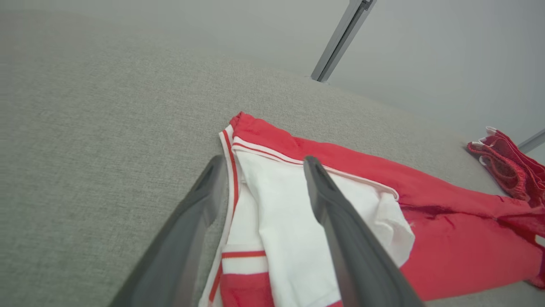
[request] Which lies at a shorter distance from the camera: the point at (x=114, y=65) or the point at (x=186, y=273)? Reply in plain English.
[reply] I'd say the point at (x=186, y=273).
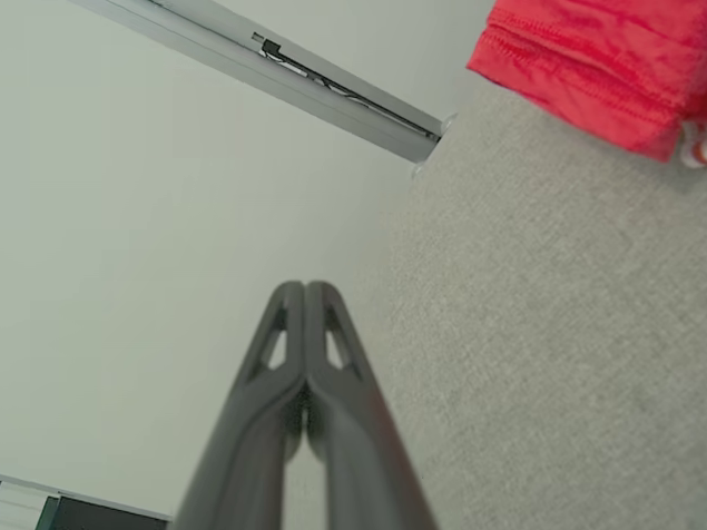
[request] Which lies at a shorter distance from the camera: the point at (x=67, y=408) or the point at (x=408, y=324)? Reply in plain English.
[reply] I'd say the point at (x=408, y=324).
